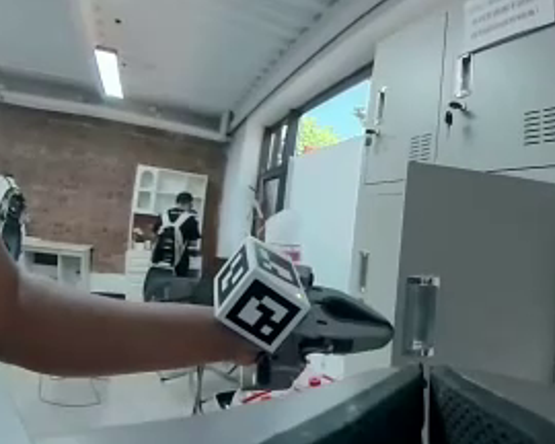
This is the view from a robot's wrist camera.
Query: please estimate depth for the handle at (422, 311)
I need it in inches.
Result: 13.7
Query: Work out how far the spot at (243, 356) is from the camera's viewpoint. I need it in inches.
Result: 13.6
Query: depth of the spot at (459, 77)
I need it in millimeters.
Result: 544
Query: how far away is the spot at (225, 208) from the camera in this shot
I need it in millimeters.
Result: 4934
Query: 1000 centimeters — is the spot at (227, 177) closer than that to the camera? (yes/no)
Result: yes
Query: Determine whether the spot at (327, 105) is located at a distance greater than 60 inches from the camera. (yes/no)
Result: yes
